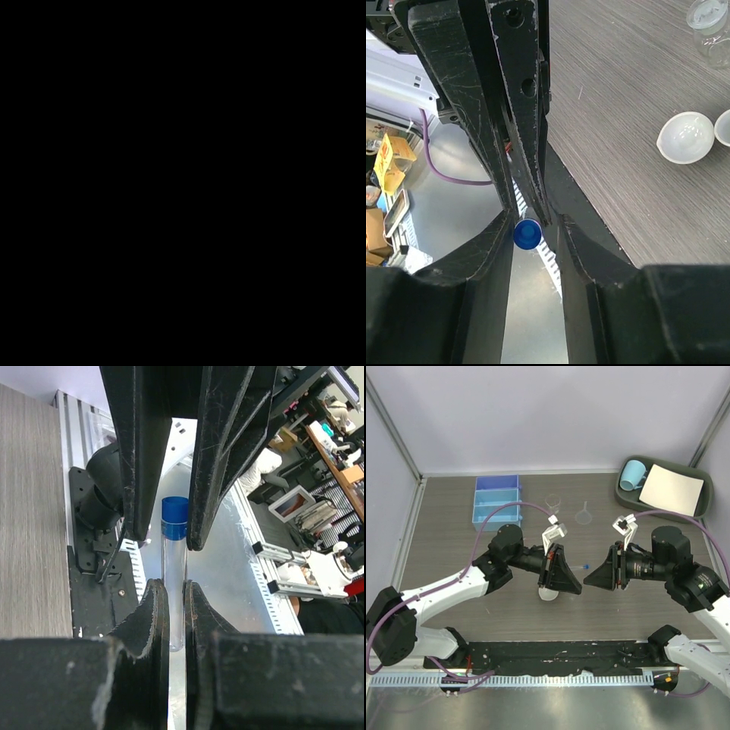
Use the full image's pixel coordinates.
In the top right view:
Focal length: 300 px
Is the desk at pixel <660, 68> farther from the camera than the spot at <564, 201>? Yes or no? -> No
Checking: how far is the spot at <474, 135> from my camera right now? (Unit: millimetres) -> Around 152 mm
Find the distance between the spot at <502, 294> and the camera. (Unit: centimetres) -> Around 10 cm
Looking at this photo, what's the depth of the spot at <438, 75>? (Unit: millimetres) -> Around 135 mm
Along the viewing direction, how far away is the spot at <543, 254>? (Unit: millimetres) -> Around 499 mm
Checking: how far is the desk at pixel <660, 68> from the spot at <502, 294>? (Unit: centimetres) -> Around 42 cm
